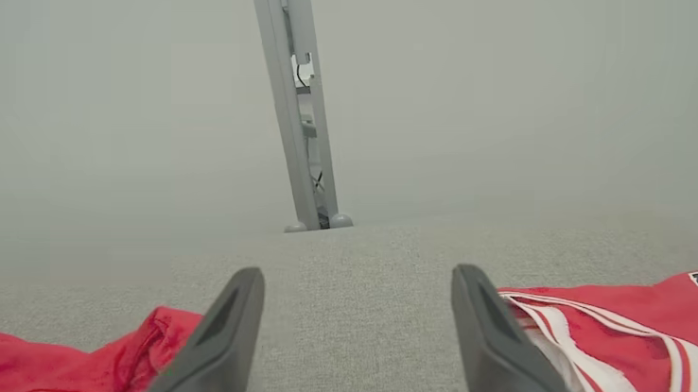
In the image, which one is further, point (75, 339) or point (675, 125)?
point (675, 125)

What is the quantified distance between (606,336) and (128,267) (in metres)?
0.402

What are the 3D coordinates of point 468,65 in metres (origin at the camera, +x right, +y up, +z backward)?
(0.177, 0.192, -0.700)

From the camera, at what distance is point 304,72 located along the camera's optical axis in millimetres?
707

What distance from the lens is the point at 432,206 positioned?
2.618 feet

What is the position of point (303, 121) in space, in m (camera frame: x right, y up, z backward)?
(-0.072, 0.115, -0.741)

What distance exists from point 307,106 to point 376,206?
0.205 meters

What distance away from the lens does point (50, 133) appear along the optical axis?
2.342 ft

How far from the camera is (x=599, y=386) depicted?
8.47 inches

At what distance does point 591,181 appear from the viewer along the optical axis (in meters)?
0.779

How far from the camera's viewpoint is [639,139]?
74.6 centimetres

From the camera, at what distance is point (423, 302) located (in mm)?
347

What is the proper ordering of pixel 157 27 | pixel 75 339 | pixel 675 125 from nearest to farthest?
pixel 75 339 < pixel 157 27 < pixel 675 125

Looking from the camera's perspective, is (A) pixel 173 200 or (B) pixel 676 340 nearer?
(B) pixel 676 340

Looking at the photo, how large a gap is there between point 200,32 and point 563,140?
57.5 centimetres

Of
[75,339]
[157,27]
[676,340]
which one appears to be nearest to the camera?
[676,340]

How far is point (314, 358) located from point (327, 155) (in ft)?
1.613

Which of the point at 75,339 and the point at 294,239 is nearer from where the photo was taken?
the point at 75,339

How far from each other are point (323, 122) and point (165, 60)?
247mm

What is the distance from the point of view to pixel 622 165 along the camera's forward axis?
76.7 centimetres

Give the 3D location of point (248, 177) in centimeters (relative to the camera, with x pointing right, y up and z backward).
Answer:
(-16.2, 2.8, -76.0)

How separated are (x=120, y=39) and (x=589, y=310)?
0.671m

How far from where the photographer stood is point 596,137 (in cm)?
74.5
